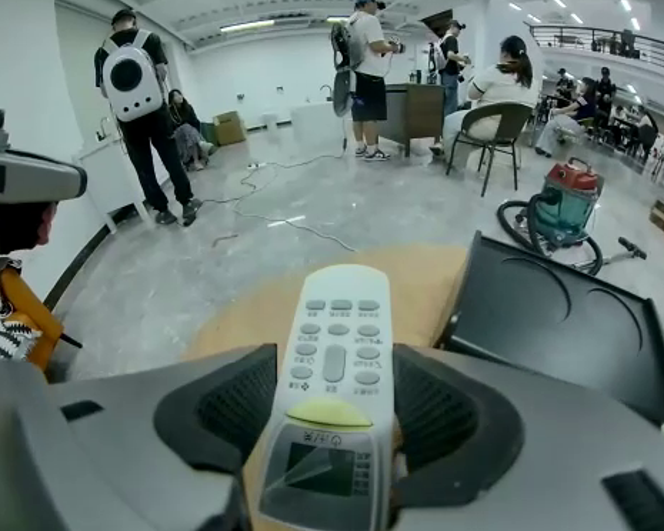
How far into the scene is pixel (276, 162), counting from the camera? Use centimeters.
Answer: Roughly 233.0 centimeters.
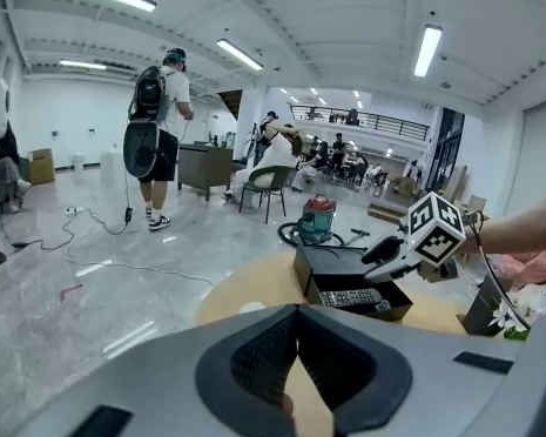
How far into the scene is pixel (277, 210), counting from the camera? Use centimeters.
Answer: Roughly 254.0 centimeters.
